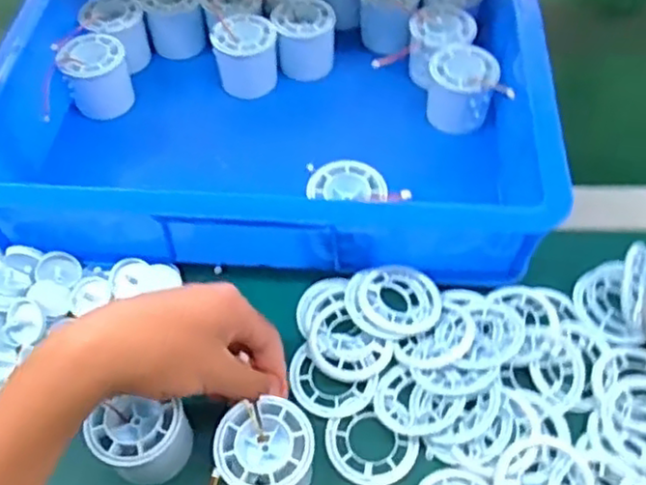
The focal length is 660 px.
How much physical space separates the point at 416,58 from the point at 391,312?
0.810ft

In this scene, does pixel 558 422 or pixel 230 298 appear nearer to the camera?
pixel 230 298

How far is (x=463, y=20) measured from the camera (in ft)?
1.867

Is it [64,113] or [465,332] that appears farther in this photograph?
[64,113]

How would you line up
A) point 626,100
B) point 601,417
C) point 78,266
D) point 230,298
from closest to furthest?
point 230,298 → point 601,417 → point 78,266 → point 626,100

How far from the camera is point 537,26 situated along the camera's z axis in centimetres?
50.4

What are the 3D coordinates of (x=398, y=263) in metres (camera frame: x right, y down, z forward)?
(0.054, 0.015, 0.473)

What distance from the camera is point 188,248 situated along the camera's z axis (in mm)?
507

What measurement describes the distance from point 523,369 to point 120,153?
0.378 metres

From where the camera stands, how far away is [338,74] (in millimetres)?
621

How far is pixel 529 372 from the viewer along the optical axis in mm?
435

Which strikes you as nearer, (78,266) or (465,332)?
(465,332)

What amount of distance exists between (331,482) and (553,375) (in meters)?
0.160

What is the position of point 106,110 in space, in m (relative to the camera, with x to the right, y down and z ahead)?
(-0.189, -0.115, 0.576)

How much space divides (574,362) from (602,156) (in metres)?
1.269

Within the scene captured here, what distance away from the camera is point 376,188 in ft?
1.524

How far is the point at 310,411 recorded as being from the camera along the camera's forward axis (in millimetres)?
426

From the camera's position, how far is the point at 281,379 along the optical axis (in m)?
0.416

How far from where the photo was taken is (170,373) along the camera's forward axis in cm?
34.0

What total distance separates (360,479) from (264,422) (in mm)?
74

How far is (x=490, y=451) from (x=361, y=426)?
81 millimetres

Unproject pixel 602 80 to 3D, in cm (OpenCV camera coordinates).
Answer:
(64.1, -37.2, 151.2)

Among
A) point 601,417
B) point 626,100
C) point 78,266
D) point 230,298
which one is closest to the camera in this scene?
point 230,298
